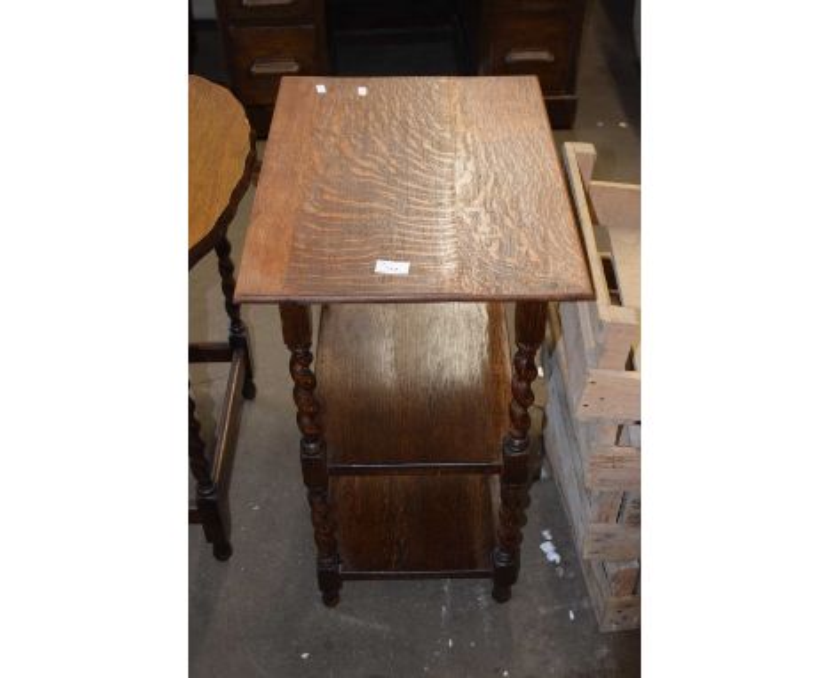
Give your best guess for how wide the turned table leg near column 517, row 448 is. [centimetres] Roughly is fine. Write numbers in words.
four centimetres

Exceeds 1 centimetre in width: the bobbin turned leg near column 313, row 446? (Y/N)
Y

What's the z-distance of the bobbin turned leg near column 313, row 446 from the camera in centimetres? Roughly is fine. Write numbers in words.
one hundred eighty-nine centimetres

